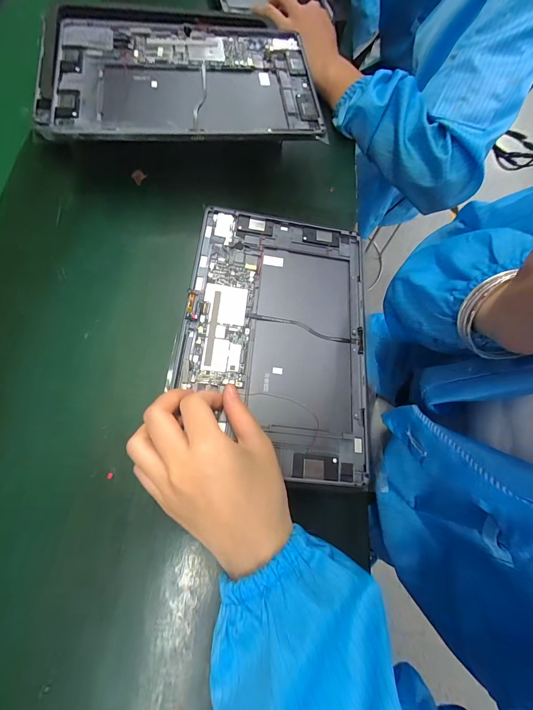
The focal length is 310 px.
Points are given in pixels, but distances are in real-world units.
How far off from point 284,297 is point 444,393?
161 mm

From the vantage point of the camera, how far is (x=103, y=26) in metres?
0.327

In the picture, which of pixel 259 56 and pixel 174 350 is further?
pixel 259 56

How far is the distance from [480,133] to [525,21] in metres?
0.102

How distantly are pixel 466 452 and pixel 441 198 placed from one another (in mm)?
347

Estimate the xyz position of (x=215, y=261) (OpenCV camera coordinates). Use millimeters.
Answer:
(-50, -91, 298)

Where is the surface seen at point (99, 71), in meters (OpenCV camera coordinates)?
(-0.166, -0.282, 0.305)

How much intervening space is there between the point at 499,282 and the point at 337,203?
24.7cm

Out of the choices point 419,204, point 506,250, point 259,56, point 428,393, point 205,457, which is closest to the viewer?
point 205,457

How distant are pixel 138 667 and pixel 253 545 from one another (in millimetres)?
135

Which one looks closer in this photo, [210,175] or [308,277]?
[308,277]

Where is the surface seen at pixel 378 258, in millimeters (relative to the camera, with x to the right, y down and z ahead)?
(456, -395, 1250)

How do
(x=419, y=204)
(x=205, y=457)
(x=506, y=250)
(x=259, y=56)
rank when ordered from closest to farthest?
(x=205, y=457) < (x=506, y=250) < (x=259, y=56) < (x=419, y=204)

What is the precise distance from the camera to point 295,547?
18.4 cm

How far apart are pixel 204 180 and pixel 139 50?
0.450 feet

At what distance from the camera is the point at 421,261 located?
0.265 meters

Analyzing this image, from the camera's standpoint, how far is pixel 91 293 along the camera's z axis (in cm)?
30.3

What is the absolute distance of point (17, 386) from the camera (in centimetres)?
27.1

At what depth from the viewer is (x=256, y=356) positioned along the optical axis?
27.2 cm

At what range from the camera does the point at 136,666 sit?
21.1 centimetres

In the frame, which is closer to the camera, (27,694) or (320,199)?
(27,694)

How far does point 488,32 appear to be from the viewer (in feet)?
1.104

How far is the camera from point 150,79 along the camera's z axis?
314mm
